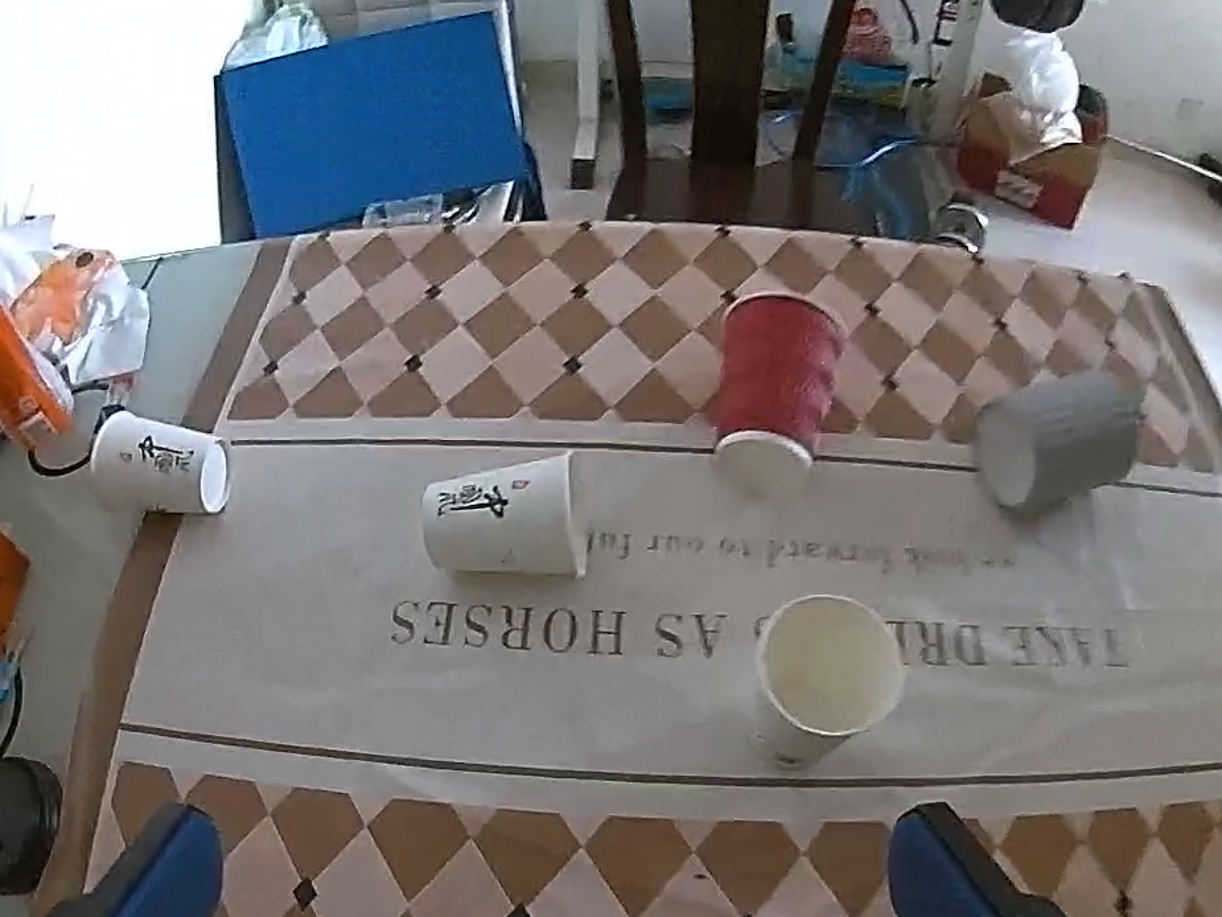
Q1. Is the white paper cup at pixel (503,518) over 0.1 metres wide? True or false?
A1. False

Q2. Is the white paper cup at pixel (503,518) to the left or right of the white printed cup at pixel (144,465) in the image?
A2. right

